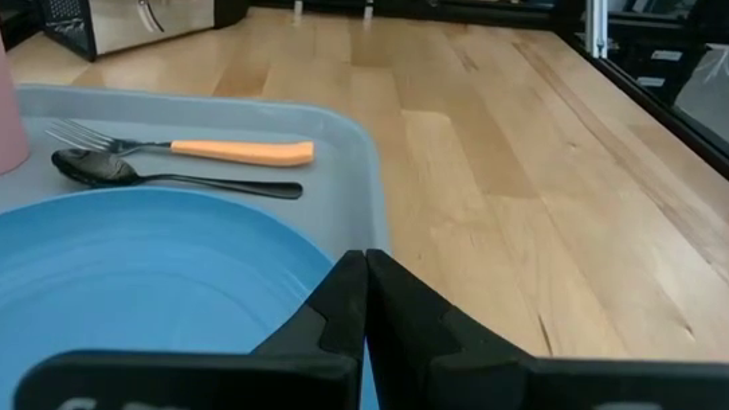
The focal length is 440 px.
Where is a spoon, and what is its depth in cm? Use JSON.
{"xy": [97, 168], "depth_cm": 29.8}
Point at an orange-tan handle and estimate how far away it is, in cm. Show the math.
Location: (258, 153)
Endpoints: (173, 152), (313, 154)
Size in pixels = sqrt((313 - 173)**2 + (154 - 152)**2) = 140 px
Physical size ~ 11.0 cm
Distance = focal length * physical size / size in pixels = 440 * 11.0 / 140 = 34.6 cm
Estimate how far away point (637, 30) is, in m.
0.679
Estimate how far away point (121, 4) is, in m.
0.461
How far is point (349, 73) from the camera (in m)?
0.500
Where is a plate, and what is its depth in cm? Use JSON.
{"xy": [153, 269], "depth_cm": 24.5}
